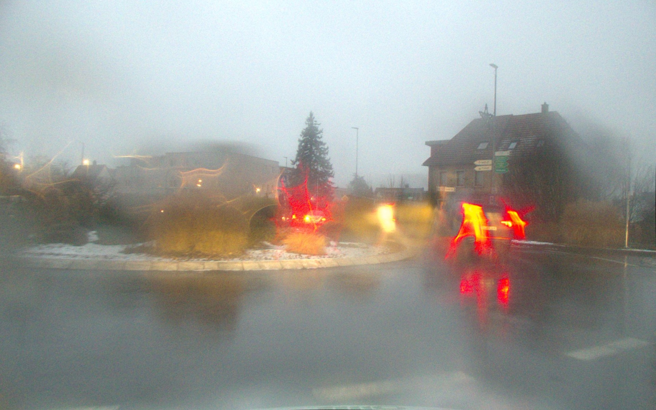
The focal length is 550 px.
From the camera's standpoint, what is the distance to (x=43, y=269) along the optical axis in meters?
10.8

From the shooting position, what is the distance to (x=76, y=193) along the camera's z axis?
16.4 m

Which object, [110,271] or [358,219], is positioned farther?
[358,219]

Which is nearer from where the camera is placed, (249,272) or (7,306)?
(249,272)

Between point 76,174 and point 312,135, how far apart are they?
6368 centimetres

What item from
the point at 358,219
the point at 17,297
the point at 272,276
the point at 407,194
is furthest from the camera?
the point at 407,194

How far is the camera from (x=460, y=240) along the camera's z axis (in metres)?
17.8

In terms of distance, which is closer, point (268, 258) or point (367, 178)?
point (268, 258)

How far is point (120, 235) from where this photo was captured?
13194 millimetres

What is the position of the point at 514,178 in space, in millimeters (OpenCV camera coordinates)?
(11091, -1354, 33837)

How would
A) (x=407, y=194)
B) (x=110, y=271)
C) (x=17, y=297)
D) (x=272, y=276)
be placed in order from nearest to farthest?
(x=110, y=271), (x=272, y=276), (x=17, y=297), (x=407, y=194)

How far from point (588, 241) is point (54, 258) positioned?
22232mm

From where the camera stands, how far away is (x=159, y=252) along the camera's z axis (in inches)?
471

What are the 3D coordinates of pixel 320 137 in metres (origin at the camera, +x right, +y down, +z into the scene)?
(-1.81, -8.73, 79.30)

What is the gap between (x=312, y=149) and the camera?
77494mm

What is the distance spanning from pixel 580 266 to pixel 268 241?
1687 cm

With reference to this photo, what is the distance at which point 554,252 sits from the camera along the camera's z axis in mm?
26791

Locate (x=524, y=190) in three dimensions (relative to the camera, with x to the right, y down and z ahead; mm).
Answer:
(11112, -623, 31980)

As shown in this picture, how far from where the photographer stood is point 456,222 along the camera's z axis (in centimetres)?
1786

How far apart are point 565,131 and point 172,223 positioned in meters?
28.1

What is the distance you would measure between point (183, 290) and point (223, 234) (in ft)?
4.78

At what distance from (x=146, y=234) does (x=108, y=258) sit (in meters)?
2.17

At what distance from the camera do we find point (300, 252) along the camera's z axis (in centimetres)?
1314
